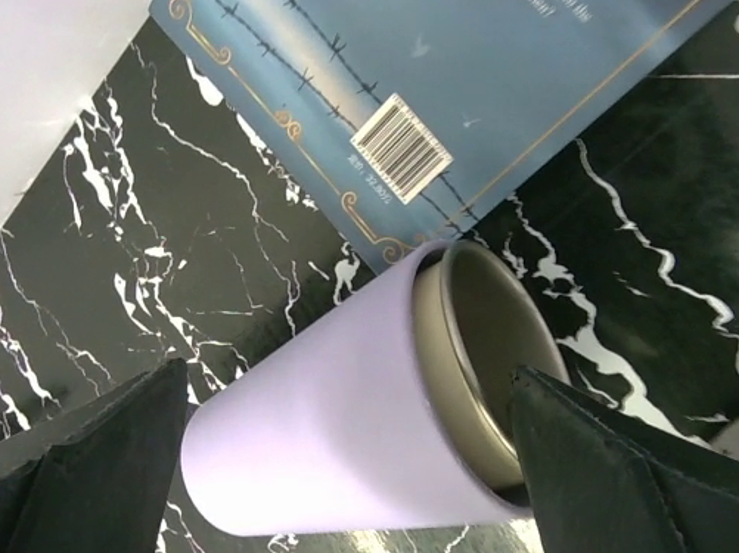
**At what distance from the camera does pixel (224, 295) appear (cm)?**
approximately 26.7 cm

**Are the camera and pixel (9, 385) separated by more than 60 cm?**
no

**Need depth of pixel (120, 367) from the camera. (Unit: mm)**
approximately 307 mm

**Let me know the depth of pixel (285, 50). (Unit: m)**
approximately 0.207 m

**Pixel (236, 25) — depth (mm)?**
approximately 212 mm

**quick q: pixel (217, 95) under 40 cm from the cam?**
yes

